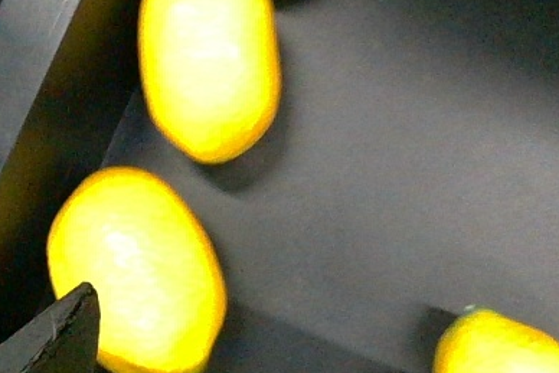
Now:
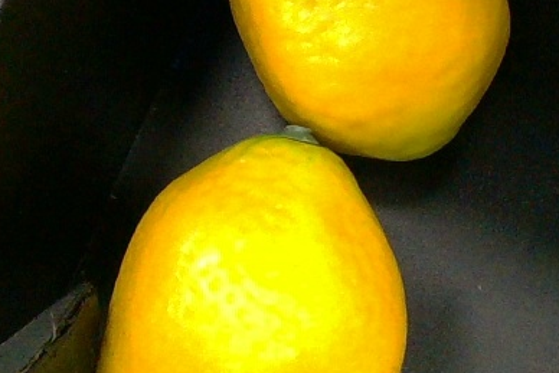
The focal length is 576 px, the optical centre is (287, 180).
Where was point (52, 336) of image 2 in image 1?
on the gripper
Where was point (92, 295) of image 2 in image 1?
on the gripper
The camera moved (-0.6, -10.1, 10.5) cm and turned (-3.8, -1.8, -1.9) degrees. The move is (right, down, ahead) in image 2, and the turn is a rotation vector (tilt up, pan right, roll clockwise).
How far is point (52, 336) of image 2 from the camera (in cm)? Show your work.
In image 1: it moves with the camera, so can't triangulate
Depth by eye ≈ 8.4 cm
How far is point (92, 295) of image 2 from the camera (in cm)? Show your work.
In image 1: it moves with the camera, so can't triangulate
Depth by eye ≈ 9.8 cm
